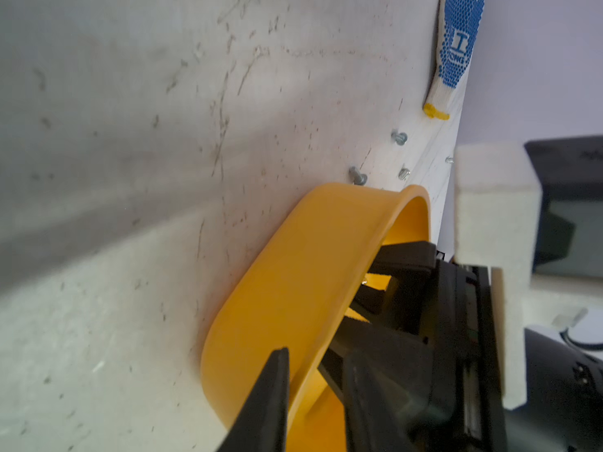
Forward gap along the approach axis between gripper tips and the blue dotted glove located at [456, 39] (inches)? Around 12 inches forward.
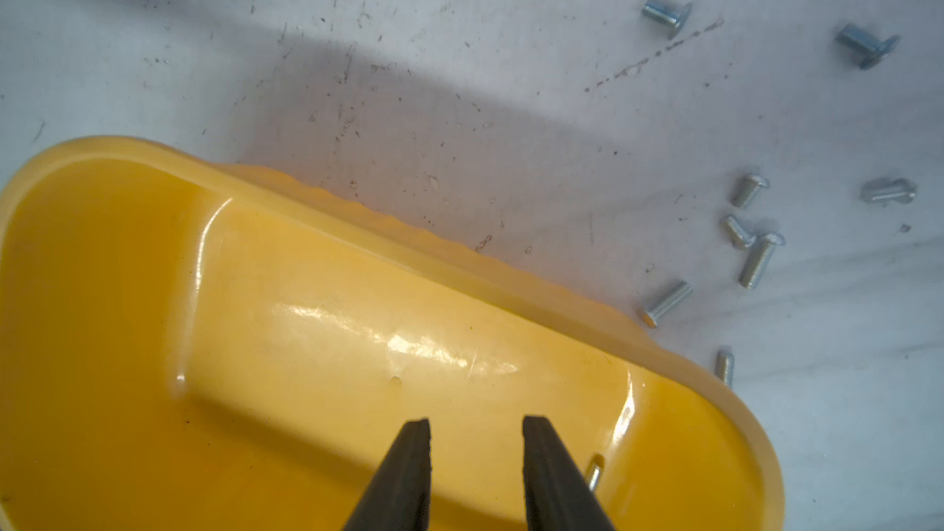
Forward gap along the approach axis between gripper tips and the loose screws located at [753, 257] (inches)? Around 3 inches forward.
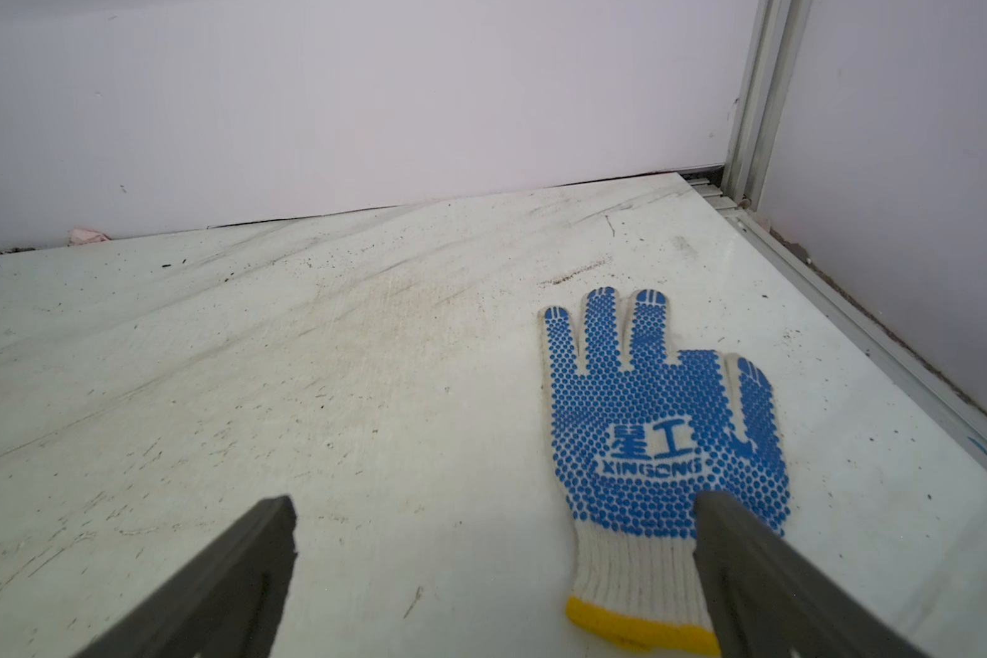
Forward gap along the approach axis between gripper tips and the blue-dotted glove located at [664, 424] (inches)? Around 4 inches forward.
